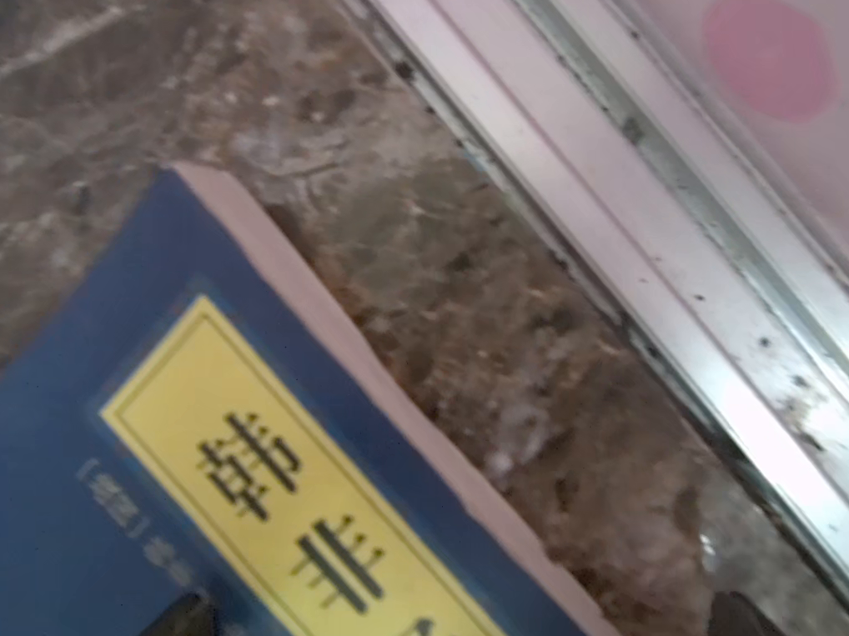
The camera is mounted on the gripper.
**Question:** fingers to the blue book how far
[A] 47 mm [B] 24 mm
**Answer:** A

